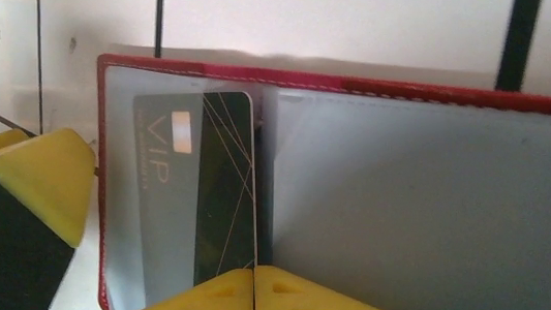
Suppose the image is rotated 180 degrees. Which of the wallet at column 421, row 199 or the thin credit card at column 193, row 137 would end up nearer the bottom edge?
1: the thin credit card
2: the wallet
1
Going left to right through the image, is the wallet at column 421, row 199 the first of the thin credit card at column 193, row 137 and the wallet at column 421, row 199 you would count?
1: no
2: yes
1
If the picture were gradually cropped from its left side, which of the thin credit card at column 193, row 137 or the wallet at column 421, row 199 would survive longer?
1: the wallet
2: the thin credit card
1
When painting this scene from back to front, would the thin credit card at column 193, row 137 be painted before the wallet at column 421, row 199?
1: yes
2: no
1
